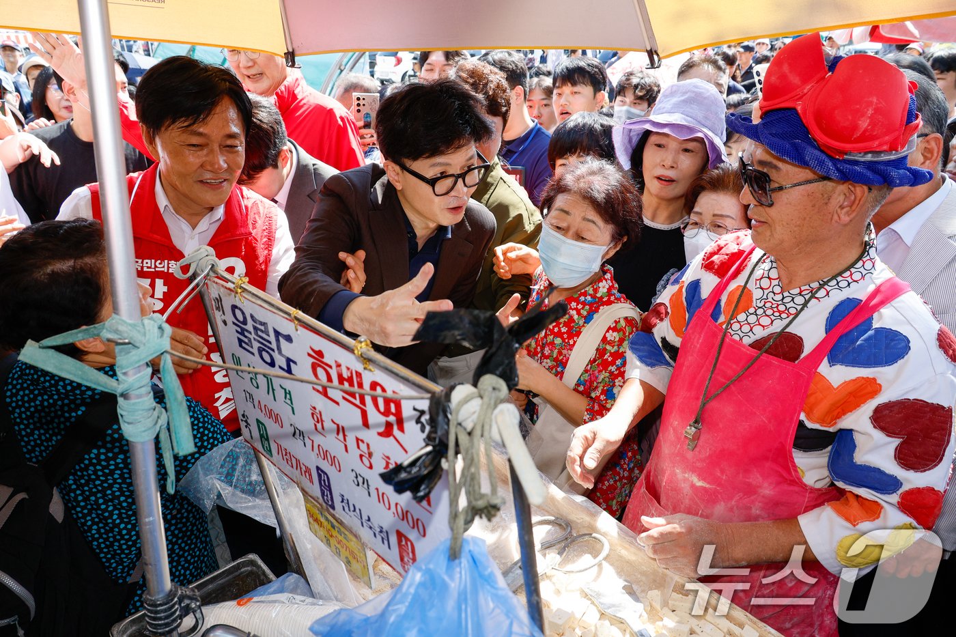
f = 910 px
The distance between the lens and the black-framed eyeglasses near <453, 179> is one hundred eighty-seven centimetres.
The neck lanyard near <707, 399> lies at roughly one hundred fifty-eight centimetres from the camera.
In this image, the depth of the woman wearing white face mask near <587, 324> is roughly one hundred ninety-five centimetres.
